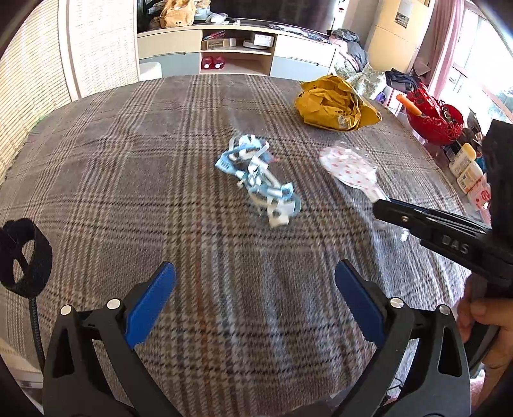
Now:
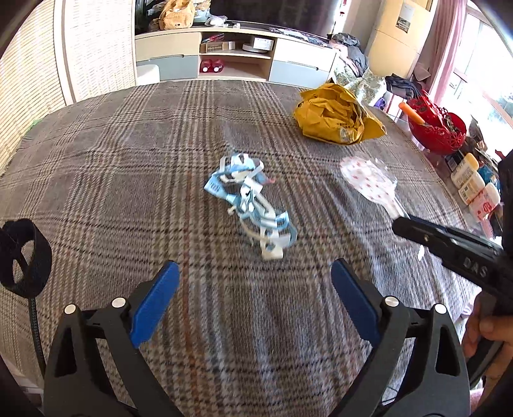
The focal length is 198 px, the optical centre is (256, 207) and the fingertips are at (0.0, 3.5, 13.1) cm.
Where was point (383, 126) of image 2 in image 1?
[378, 113]
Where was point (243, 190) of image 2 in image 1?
[251, 167]
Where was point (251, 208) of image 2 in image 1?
[259, 182]
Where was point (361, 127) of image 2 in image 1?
[358, 115]
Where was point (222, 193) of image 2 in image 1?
[231, 170]
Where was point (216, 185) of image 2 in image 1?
[226, 163]
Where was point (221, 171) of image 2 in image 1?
[230, 150]
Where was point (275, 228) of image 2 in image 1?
[281, 198]
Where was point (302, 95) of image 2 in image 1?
[303, 87]
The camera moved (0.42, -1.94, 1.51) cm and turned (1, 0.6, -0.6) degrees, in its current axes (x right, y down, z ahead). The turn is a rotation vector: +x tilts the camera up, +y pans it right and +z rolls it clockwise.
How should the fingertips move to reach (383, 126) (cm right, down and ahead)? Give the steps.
Match in image 1: (378, 113)
Lens distortion: too large to triangulate
Estimated depth ≈ 20.2 cm
Right of the camera ≈ 16.3 cm
Down from the camera ≈ -10.4 cm
Offset = (right, down, depth) - fingertips = (16.3, -10.4, 20.2) - (0.0, 3.5, 13.1) = (16.3, -13.9, 7.1) cm
Would the fingertips close on that exact spot? no
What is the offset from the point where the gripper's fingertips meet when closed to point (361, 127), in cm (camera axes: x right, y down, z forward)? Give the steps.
Match in image 1: (358, 115)
Lens distortion: too large to triangulate
Estimated depth ≈ 21.4 cm
Right of the camera ≈ 13.5 cm
Down from the camera ≈ -10.2 cm
Offset = (right, down, depth) - fingertips = (13.5, -10.2, 21.4) - (0.0, 3.5, 13.1) = (13.5, -13.7, 8.3) cm
Would the fingertips close on that exact spot? no
